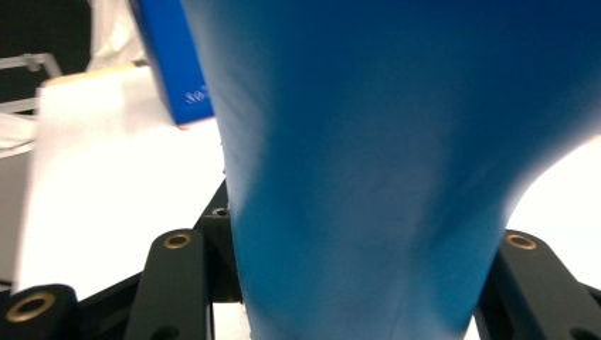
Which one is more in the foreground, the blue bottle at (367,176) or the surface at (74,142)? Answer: the blue bottle at (367,176)
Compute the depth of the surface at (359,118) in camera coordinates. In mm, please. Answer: ~43 mm
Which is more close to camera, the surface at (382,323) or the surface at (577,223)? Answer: the surface at (382,323)
